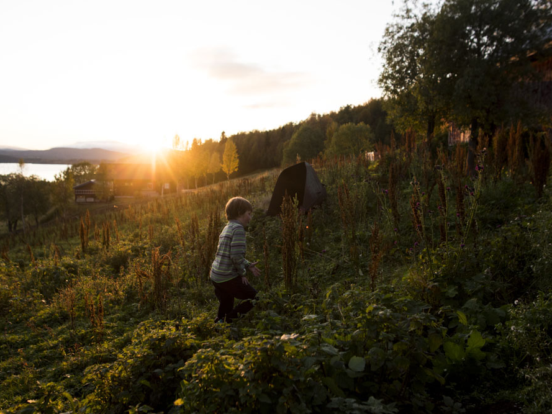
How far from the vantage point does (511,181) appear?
5.91 meters

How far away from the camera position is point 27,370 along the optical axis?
402 centimetres

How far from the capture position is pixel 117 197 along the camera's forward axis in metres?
60.2

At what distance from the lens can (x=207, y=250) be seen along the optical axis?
6.21 metres

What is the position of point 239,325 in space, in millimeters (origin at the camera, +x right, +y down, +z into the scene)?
(-446, 1443, 4012)

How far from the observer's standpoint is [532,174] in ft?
17.8

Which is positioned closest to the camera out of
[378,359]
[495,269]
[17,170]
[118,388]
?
[378,359]

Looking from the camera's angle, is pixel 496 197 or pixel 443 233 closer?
pixel 443 233

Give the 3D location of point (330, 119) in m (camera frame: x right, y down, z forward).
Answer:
(10.34, -16.57, 62.26)

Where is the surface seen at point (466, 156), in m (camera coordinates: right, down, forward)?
(3.79, -1.02, 6.55)

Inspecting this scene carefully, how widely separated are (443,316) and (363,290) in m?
0.98

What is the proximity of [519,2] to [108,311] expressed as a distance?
731 inches

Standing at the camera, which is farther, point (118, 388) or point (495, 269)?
point (495, 269)

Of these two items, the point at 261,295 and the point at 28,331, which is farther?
the point at 28,331

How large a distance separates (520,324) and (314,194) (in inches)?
229

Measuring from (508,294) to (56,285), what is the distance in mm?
8396

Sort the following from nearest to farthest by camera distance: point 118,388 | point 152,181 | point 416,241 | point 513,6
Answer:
1. point 118,388
2. point 416,241
3. point 513,6
4. point 152,181

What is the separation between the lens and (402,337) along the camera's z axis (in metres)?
2.27

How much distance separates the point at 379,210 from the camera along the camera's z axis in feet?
19.6

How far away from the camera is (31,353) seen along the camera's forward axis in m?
4.69

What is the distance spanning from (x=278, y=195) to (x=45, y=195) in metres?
47.5

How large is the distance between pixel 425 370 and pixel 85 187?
74.5 metres

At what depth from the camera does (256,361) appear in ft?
6.16
